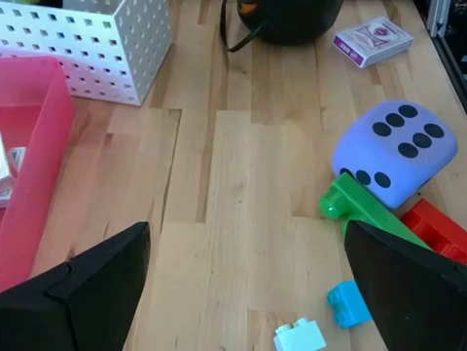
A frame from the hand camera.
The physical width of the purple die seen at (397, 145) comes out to 9.1 cm.
